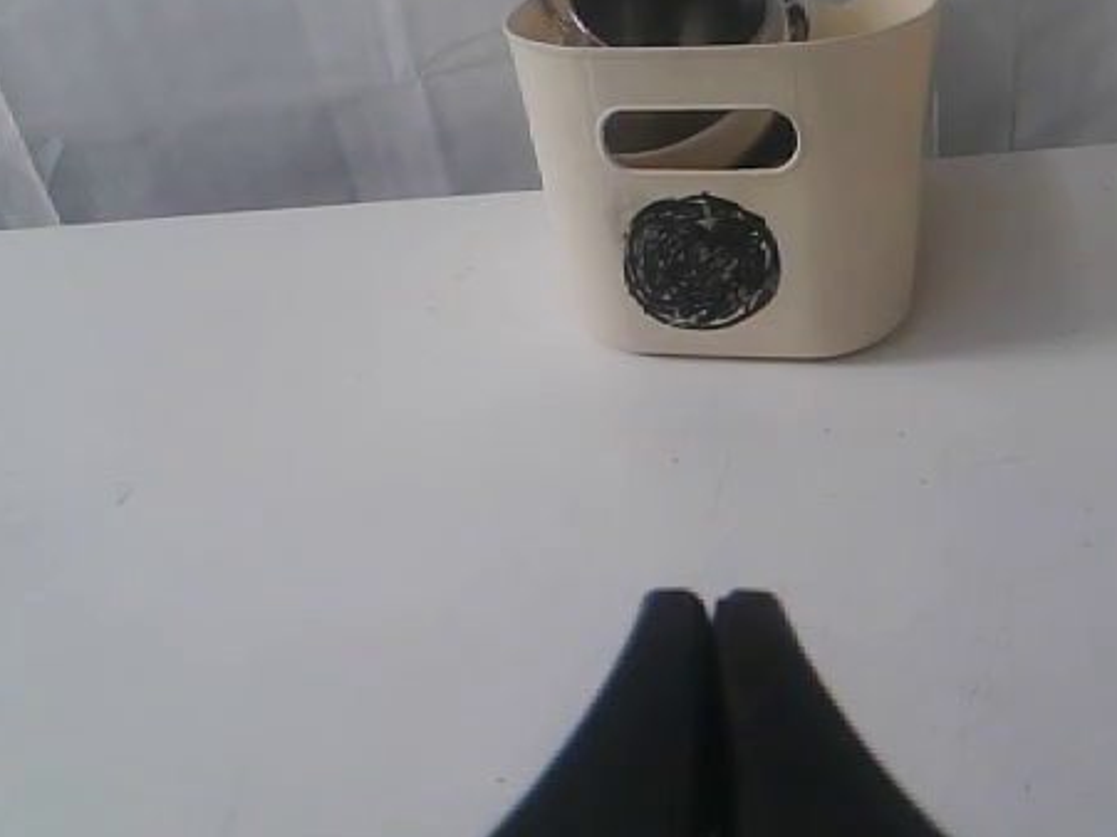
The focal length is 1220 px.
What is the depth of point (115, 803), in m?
0.346
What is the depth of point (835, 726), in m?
0.089
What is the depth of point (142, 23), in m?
0.755
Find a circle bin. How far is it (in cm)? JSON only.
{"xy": [783, 261], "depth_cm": 49.2}
